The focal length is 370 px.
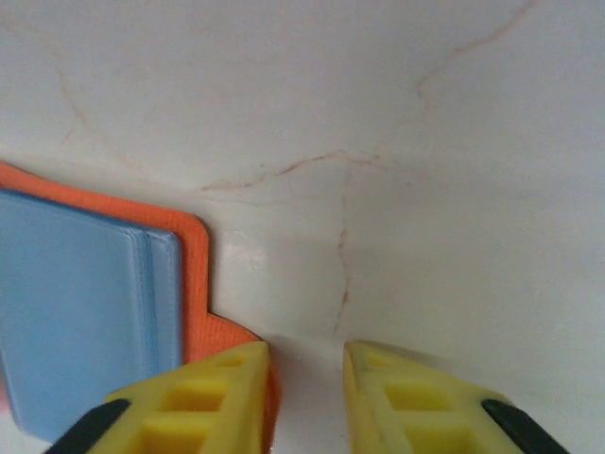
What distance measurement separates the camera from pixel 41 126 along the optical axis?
0.322ft

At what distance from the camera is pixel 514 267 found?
0.256 ft

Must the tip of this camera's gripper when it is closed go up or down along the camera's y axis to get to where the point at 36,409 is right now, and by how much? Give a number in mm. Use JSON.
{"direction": "down", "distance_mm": 33}

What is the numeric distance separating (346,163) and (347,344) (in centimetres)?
4.3

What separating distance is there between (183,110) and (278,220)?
3.4cm

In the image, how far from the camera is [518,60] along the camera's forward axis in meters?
0.07

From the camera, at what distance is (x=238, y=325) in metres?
0.10

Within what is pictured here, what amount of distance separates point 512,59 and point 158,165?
0.261ft

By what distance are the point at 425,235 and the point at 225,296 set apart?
5.5 cm

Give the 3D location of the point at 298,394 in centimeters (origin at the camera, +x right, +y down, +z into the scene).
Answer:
(-0.1, 4.9, 10.8)

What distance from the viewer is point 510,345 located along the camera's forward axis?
0.09 metres

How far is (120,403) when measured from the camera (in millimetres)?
63

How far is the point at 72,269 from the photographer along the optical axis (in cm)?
10.4

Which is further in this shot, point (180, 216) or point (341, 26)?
point (180, 216)

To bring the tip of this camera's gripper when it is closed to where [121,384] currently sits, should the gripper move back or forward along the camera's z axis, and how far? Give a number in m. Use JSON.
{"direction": "forward", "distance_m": 0.022}

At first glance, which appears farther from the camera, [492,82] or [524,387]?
[524,387]

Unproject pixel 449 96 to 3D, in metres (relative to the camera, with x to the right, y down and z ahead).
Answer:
(0.028, -0.025, 0.070)

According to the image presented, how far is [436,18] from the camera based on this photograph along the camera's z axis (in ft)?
0.22

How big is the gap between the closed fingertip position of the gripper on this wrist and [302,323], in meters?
0.009

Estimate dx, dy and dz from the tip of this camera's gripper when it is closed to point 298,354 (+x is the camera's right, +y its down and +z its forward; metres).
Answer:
(-0.002, 0.001, 0.008)

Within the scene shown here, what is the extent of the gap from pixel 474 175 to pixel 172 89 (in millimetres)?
68

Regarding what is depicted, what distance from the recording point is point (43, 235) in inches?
4.04

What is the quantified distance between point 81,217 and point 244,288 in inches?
1.84

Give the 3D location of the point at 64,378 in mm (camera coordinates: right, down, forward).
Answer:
(-79, 51, 123)
